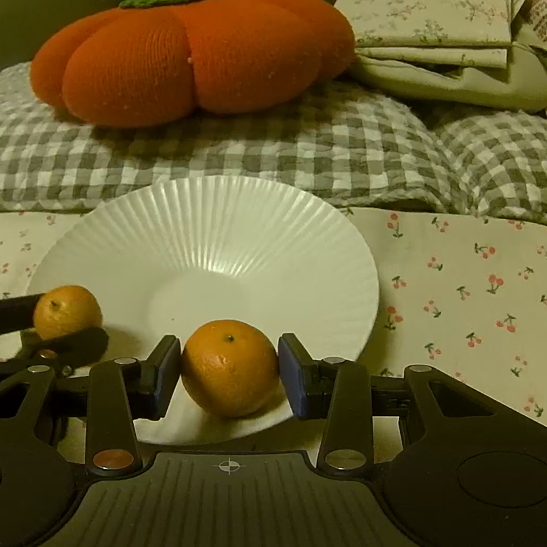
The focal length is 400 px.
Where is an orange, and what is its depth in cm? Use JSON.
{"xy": [231, 373], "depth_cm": 12.9}
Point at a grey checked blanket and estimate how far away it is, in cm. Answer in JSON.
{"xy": [346, 143], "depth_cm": 33.3}
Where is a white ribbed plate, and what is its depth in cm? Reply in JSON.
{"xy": [175, 256], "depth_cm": 28.3}
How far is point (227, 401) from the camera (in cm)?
12.9
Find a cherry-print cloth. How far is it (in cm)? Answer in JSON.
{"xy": [500, 304], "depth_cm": 22.6}
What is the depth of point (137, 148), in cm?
35.3
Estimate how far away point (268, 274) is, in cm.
26.1
